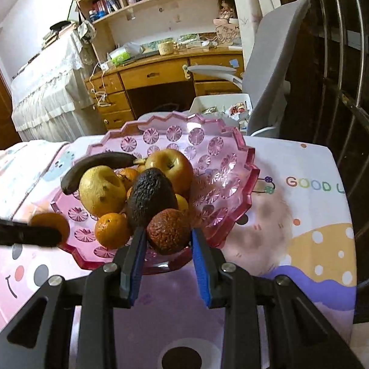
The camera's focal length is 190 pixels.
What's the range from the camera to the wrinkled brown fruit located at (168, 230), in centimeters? 11.3cm
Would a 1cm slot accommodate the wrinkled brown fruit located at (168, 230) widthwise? no
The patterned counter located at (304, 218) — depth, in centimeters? 19.1cm
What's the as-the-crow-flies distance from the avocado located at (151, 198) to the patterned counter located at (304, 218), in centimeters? 19.6cm
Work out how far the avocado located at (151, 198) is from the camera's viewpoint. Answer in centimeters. 16.7cm
